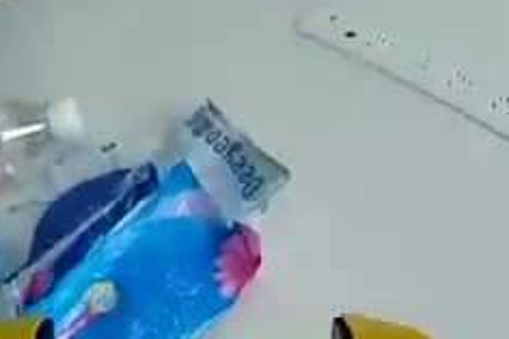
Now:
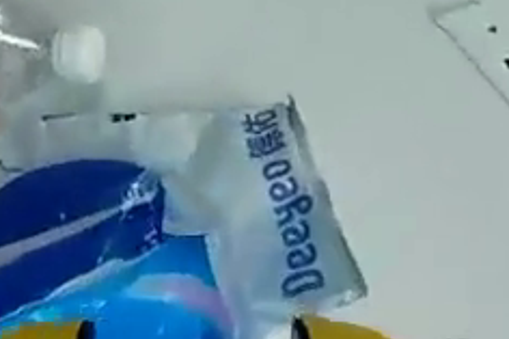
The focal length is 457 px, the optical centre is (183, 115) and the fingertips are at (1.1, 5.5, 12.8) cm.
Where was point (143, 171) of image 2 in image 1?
[132, 169]
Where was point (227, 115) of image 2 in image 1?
[174, 124]
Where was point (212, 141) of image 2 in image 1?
[170, 139]
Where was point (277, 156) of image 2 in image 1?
[210, 130]
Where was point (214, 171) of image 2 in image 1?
[178, 152]
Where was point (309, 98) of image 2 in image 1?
[220, 96]
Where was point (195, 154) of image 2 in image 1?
[162, 149]
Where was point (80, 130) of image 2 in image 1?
[84, 163]
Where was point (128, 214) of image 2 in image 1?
[135, 189]
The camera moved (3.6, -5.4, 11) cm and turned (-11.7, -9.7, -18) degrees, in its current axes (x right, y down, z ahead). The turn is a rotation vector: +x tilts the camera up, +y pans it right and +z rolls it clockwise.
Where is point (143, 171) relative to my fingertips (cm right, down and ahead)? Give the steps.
Same point in image 1: (132, 169)
Lens distortion: small
Corrected for the turn = (132, 169) rotated by (11.7, 9.7, 18) degrees = (209, 70)
Shift in y = 70 − 171 = -101 px
Pixels from centre = 70 − 115 = -45 px
Depth = (focal length × move down − pixels from centre × move ahead) ÷ shift = (457 × (-5.4) − (-45) × 11) ÷ (-101) = (-2467.8 − (-495)) ÷ (-101) = -1972.8 ÷ (-101) = 19.5 cm
Right of the camera = (x − centre x) × depth ÷ focal length = (143 − 183) × 19.5 ÷ 457 = -1.7 cm
Down from the camera = (y − centre y) × depth ÷ focal length = (171 − 115) × 19.5 ÷ 457 = 2.4 cm
From the fingertips = (right, down, depth) − fingertips = (-1.7, 2.4, 19.5) − (1.1, 5.5, 12.8) = (-2.8, -3.1, 6.7) cm
Between the fingers? no
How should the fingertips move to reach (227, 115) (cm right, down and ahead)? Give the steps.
Same point in image 1: (174, 124)
Lens distortion: small
Corrected for the turn = (174, 124) rotated by (11.7, 9.7, 18) degrees = (264, 40)
Shift in y = 40 − 115 = -75 px
Pixels from centre = 40 − 115 = -75 px
Depth = (focal length × move down − pixels from centre × move ahead) ÷ shift = (457 × (-5.4) − (-75) × 11) ÷ (-75) = (-2467.8 − (-825)) ÷ (-75) = -1642.8 ÷ (-75) = 21.9 cm
Right of the camera = (x − centre x) × depth ÷ focal length = (227 − 183) × 21.9 ÷ 457 = 2.1 cm
Down from the camera = (y − centre y) × depth ÷ focal length = (115 − 115) × 21.9 ÷ 457 = 0.0 cm
From the fingertips = (right, down, depth) − fingertips = (2.1, 0.0, 21.9) − (1.1, 5.5, 12.8) = (1.0, -5.5, 9.1) cm
Between the fingers? no
